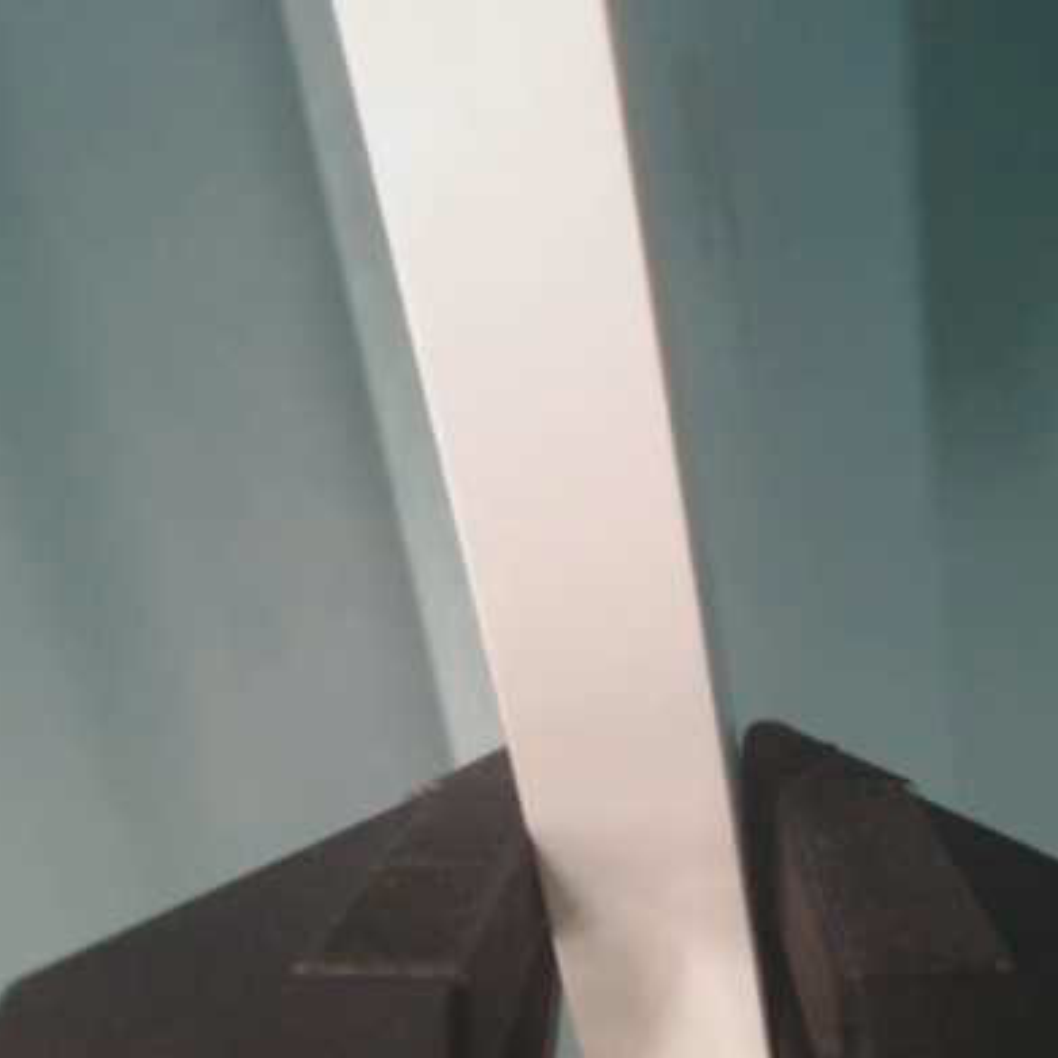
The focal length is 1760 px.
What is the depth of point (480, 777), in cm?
13.2
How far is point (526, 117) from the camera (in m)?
0.097
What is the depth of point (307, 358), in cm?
31.7
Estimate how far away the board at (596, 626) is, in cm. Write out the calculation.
Real size ≈ 1.4 cm
Edge pixels: (485, 648), (700, 607)
Size in pixels = √((700 - 485)² + (648 - 607)²) = 219 px
Distance = focal length · real size / size in pixels = 1760 · 1.4 / 219 = 11.3 cm
